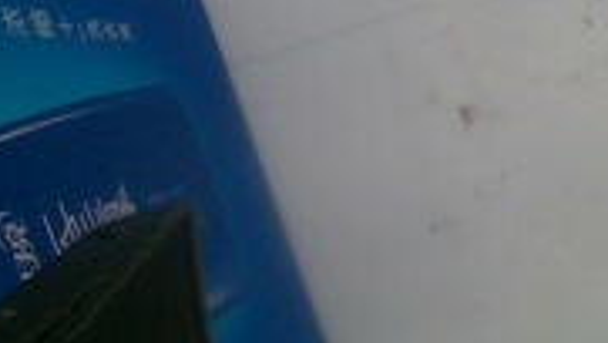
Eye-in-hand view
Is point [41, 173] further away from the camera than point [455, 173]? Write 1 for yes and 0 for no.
0

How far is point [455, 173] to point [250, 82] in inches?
3.2 inches

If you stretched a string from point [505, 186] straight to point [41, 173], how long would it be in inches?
5.9 inches

